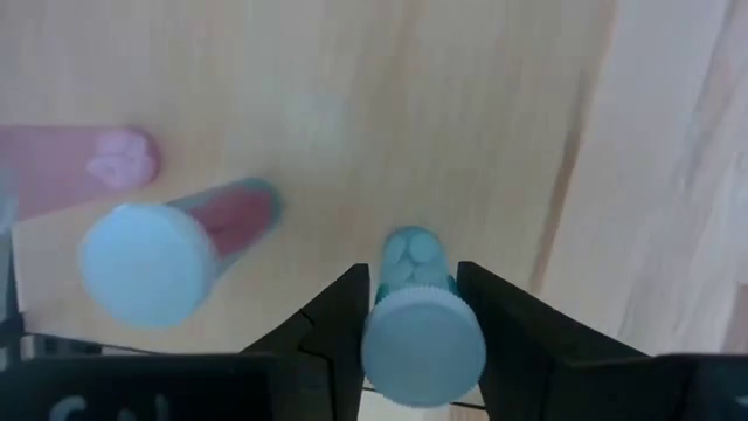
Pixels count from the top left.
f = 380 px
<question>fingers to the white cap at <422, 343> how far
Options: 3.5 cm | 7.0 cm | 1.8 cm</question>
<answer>3.5 cm</answer>
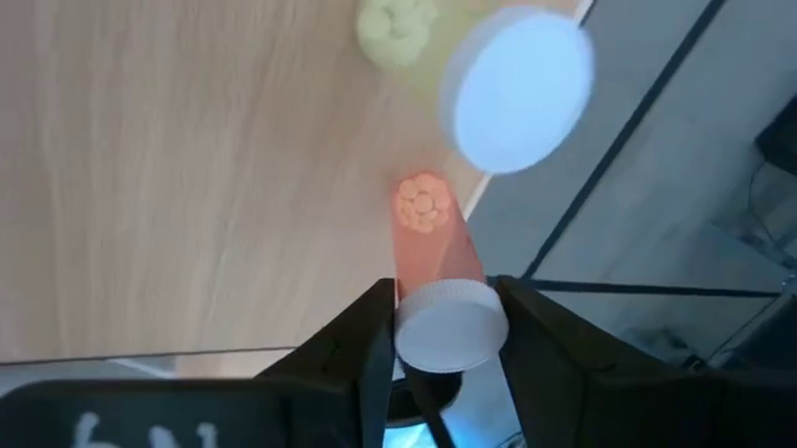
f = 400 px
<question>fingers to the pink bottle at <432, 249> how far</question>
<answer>1.4 cm</answer>
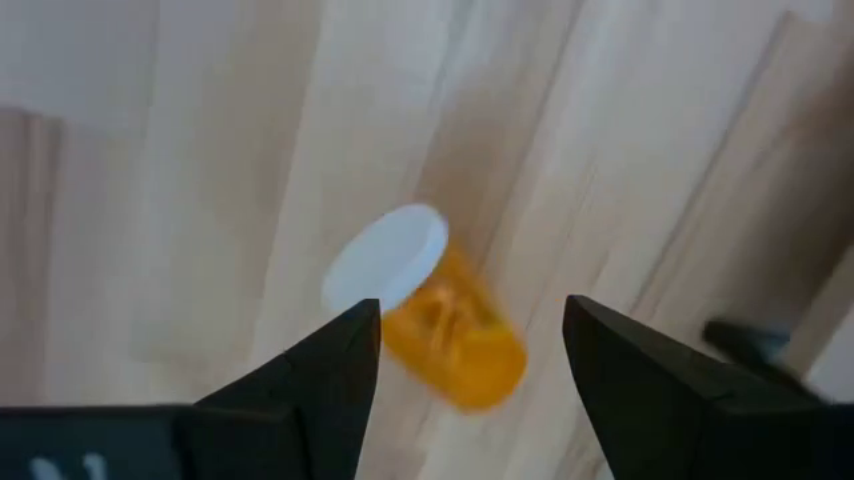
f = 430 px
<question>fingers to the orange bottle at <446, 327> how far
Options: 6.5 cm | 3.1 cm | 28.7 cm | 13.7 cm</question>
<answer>3.1 cm</answer>
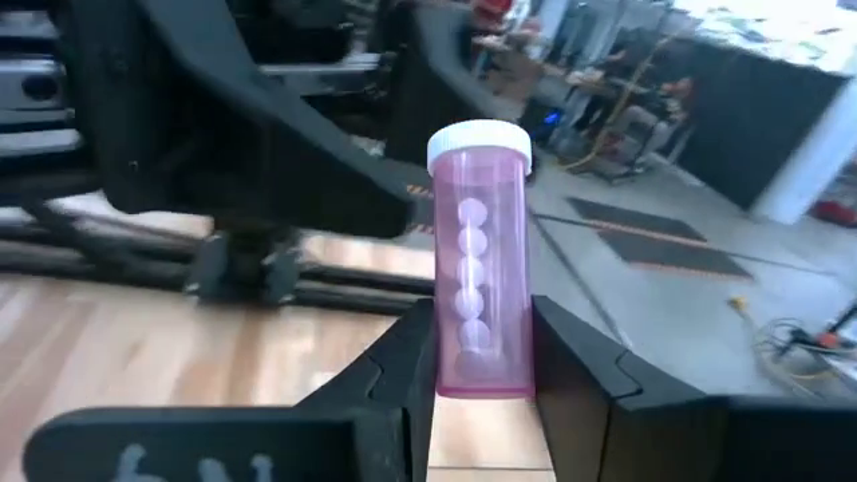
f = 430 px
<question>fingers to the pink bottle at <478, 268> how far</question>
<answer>1.6 cm</answer>
